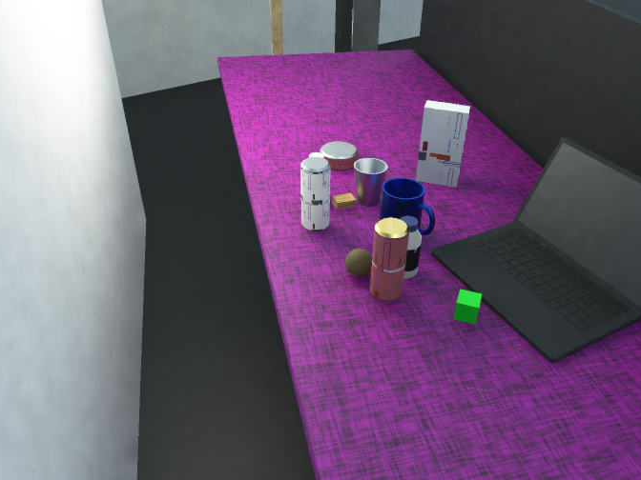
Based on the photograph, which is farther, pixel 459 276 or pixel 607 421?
pixel 459 276

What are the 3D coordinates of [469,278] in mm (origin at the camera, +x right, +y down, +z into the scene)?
(252, 65, 952)

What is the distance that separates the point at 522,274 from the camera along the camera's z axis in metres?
0.959

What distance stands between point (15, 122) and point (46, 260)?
19.4cm

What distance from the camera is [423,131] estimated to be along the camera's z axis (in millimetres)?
1175

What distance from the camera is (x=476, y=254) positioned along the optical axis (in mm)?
1007

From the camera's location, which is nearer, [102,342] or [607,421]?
[607,421]

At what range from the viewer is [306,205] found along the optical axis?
1.051 meters

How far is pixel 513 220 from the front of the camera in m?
1.093

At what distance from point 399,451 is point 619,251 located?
51.6 centimetres

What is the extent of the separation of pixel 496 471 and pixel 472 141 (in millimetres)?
924

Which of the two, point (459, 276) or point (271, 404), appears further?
point (271, 404)

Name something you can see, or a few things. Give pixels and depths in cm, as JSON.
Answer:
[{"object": "cup", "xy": [369, 181], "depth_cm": 111.5}, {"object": "block", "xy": [343, 201], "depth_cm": 114.0}, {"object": "mug", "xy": [405, 205], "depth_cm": 100.6}, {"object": "ball", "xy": [359, 262], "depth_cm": 94.5}]

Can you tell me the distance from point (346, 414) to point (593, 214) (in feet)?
1.839

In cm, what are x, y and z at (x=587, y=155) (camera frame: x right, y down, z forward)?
(47.2, -15.0, 98.4)

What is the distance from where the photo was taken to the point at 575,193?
993 mm

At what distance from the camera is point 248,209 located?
226.9 centimetres

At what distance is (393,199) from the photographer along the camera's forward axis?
1007 millimetres
